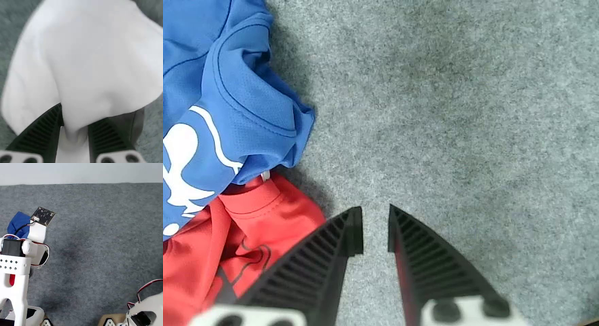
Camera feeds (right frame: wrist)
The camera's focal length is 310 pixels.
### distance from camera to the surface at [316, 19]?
~9.3 inches

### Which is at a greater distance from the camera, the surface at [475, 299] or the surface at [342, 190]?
the surface at [342, 190]

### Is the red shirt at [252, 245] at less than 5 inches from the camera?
nope

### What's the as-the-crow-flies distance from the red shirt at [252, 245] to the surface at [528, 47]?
~10.0 inches

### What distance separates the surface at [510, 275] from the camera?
~9.9 inches

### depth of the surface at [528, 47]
~9.0 inches

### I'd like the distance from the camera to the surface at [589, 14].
~8.8 inches

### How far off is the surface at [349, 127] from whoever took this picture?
~9.6 inches

